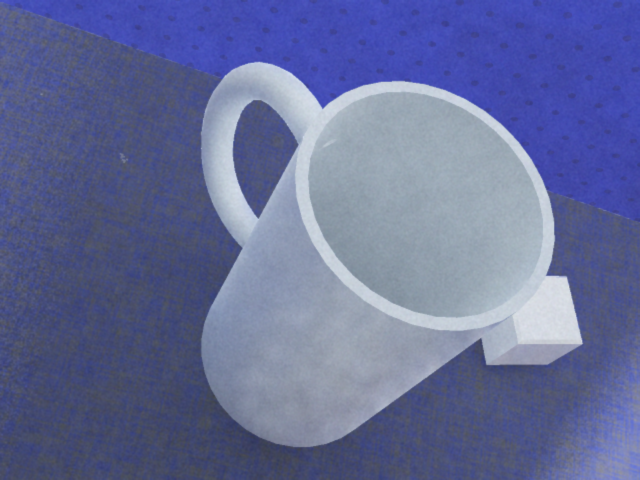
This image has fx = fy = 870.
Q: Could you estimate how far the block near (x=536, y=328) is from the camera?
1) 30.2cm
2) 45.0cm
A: 1
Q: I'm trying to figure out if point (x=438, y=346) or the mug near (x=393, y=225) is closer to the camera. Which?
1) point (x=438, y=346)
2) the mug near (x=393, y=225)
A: 1
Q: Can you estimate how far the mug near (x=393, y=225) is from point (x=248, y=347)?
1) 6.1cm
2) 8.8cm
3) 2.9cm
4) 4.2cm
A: 1
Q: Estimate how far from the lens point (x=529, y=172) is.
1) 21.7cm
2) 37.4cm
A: 1
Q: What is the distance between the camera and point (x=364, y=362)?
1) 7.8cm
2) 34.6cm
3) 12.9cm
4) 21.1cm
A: 4
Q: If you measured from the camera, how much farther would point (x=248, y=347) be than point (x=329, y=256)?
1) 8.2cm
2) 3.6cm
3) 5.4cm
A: 3
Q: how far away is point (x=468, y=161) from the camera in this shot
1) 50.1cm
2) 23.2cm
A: 2
